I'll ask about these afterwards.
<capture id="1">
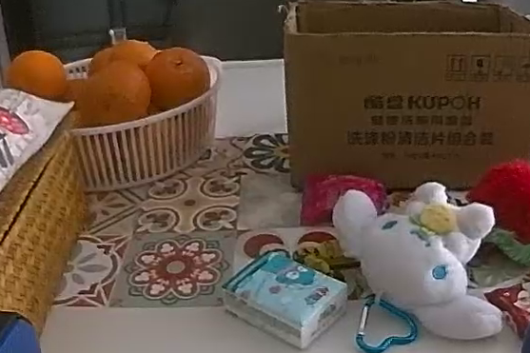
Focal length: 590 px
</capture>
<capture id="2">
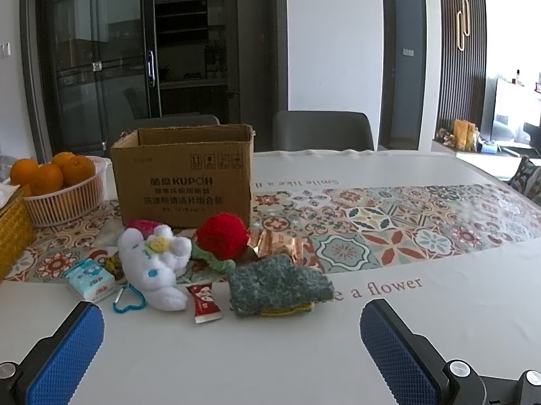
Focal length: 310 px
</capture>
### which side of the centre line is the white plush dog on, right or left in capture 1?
right

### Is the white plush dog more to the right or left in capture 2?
left

